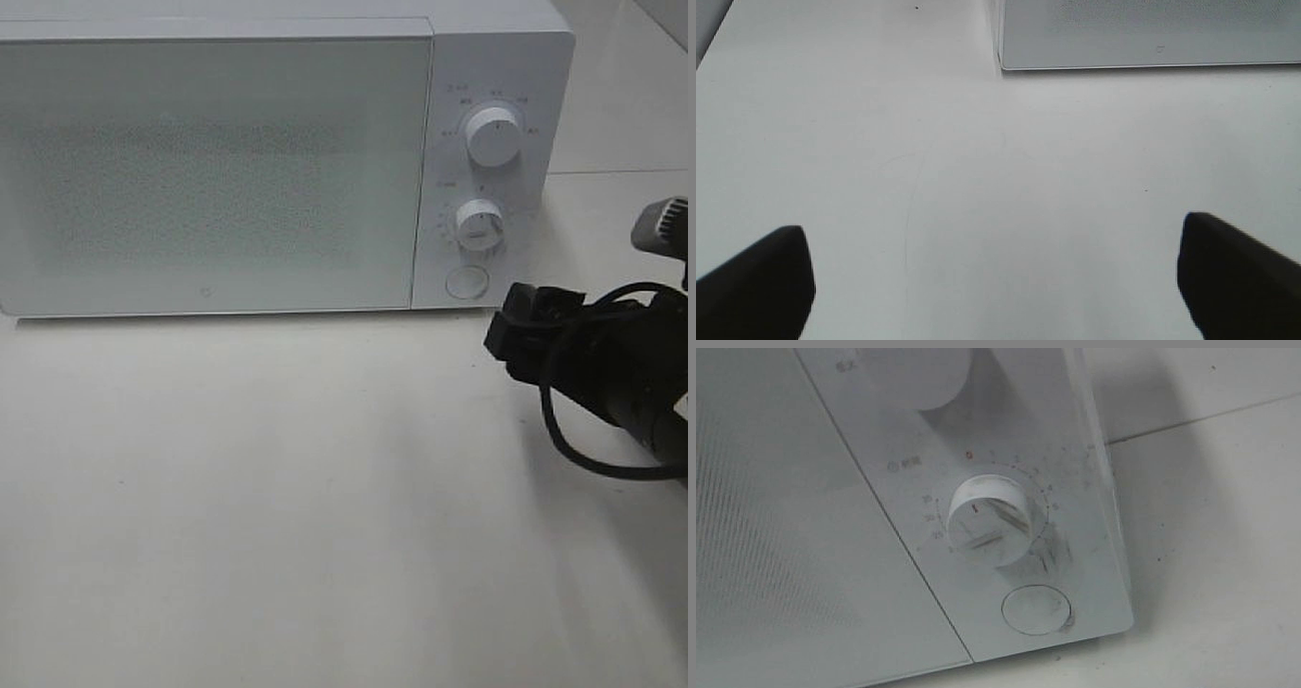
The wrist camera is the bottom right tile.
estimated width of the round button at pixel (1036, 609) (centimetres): 4
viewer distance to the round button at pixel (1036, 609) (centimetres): 28
